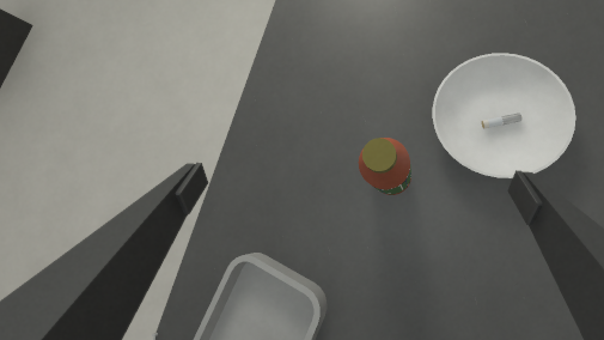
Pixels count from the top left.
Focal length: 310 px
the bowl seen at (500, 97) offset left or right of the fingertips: 18.1 cm right
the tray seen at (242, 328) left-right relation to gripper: left
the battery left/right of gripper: right
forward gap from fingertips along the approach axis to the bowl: 27.7 cm
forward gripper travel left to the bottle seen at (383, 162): 13.1 cm
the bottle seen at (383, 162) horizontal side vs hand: right
